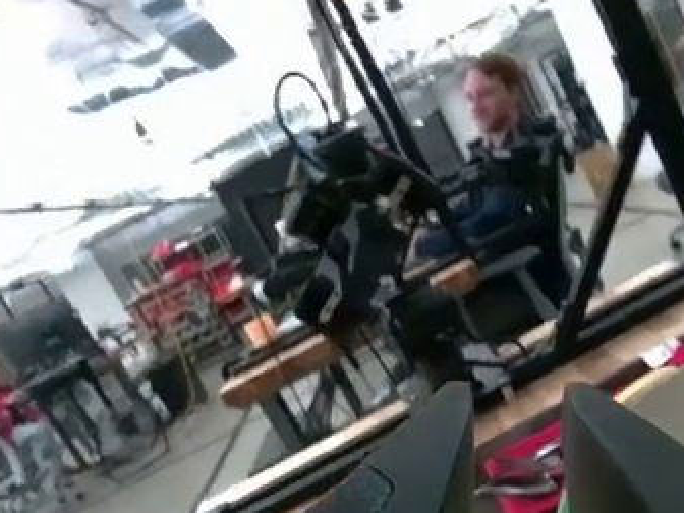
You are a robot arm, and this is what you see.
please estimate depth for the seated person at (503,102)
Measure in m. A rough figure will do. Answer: 2.1
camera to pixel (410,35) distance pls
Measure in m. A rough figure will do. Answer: 4.1
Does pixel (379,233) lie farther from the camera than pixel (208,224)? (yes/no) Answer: no
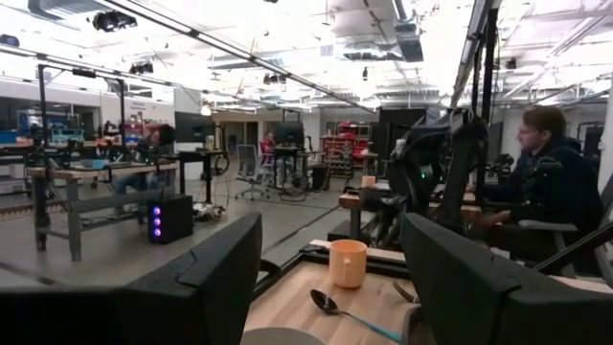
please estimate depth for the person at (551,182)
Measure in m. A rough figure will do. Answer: 1.5
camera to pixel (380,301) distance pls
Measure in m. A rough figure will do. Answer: 0.6
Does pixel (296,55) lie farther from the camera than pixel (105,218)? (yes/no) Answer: yes
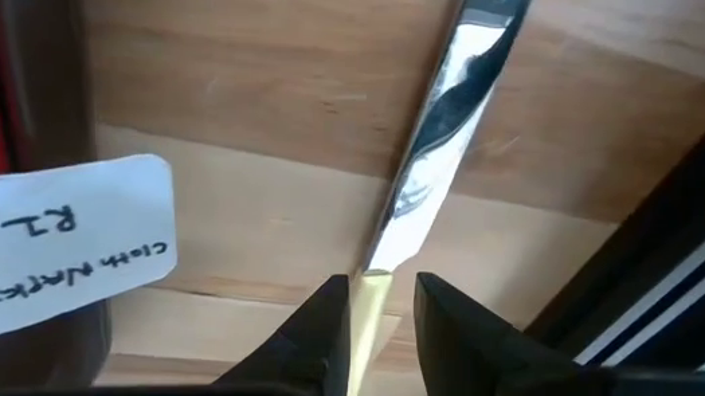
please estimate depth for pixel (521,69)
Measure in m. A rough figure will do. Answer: 0.1
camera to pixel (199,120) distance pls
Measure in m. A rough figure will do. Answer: 0.1
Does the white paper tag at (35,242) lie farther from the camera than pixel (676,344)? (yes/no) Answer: no
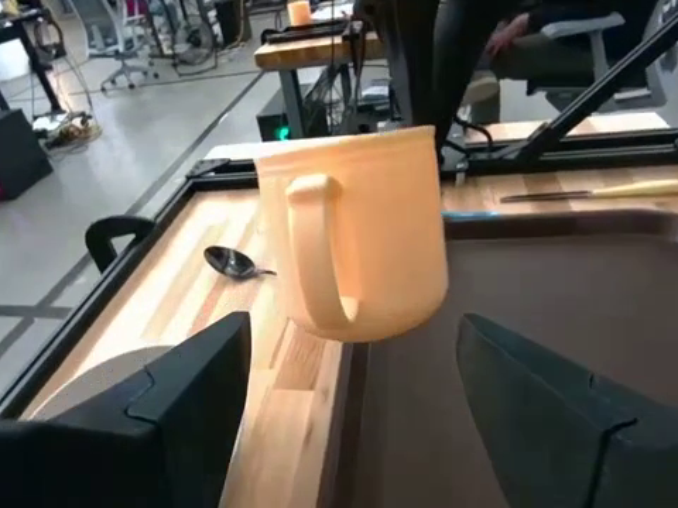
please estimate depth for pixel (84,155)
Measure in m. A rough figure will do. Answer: 3.6
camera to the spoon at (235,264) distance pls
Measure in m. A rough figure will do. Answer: 0.5
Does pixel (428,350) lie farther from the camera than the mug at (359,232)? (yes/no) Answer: yes
